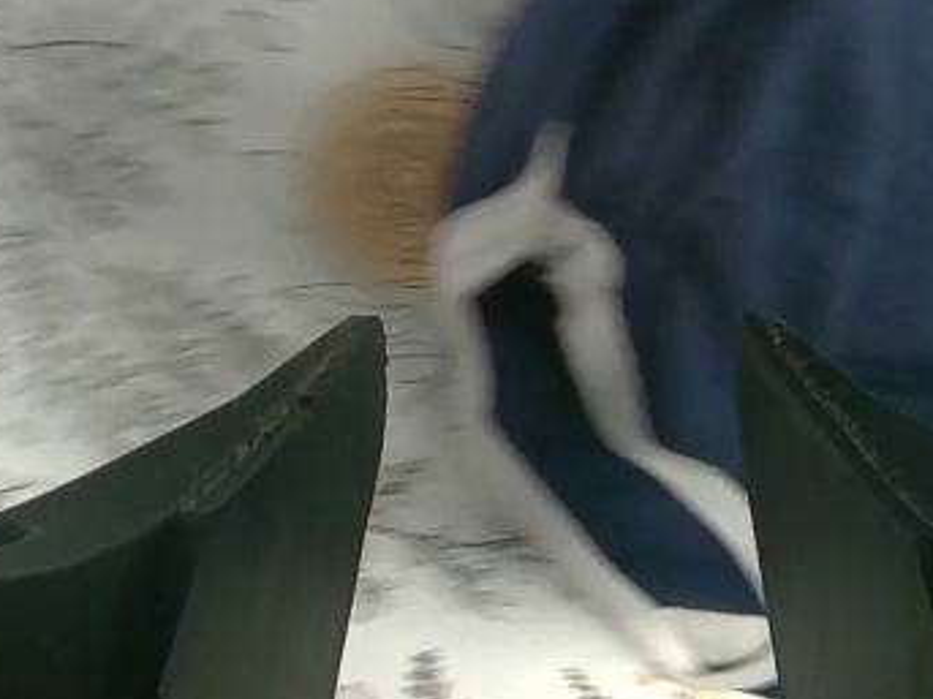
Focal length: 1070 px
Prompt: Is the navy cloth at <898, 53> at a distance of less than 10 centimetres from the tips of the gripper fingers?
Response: yes

